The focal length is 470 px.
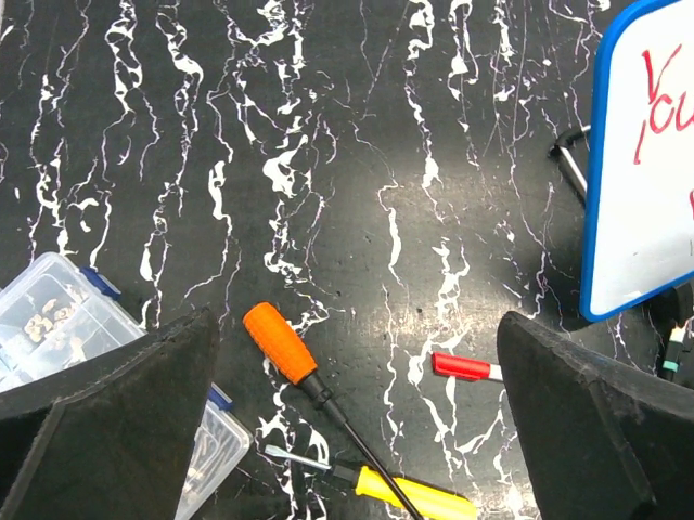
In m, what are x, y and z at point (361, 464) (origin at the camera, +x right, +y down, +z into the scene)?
(0.011, 0.144, 0.327)

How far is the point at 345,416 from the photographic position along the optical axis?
324mm

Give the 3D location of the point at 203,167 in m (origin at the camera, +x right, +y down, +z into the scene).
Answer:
(-0.120, -0.078, 0.398)

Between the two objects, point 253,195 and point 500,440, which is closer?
point 500,440

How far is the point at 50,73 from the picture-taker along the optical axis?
1.411 ft

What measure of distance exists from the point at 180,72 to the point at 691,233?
1.404ft

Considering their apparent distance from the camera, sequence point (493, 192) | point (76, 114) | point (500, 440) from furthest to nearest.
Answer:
point (76, 114)
point (493, 192)
point (500, 440)

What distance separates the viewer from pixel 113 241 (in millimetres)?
383

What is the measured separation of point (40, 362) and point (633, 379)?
0.350m

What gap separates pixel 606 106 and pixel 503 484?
0.828 ft

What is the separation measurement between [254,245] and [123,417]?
290mm

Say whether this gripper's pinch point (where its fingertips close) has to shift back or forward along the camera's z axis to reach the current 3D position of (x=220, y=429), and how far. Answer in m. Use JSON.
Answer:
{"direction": "forward", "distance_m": 0.150}

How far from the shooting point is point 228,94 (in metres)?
0.418

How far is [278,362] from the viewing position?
330 millimetres

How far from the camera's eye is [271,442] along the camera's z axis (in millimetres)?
334

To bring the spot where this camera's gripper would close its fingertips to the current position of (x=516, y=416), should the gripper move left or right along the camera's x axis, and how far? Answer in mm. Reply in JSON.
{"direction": "right", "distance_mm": 45}

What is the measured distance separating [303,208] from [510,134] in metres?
0.188

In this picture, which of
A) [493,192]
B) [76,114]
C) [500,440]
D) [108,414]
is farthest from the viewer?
[76,114]

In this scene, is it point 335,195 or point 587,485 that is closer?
point 587,485

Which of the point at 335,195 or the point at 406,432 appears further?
the point at 335,195

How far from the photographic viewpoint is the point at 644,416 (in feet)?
0.232

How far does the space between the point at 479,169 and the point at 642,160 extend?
0.150m

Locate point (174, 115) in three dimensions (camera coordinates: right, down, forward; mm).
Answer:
(-150, -126, 413)

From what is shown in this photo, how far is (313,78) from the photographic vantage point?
0.420 meters

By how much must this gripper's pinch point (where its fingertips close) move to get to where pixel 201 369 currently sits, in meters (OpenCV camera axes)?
(-0.045, 0.012, -0.013)

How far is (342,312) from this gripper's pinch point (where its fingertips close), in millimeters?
211

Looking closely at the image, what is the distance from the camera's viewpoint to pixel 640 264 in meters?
0.305
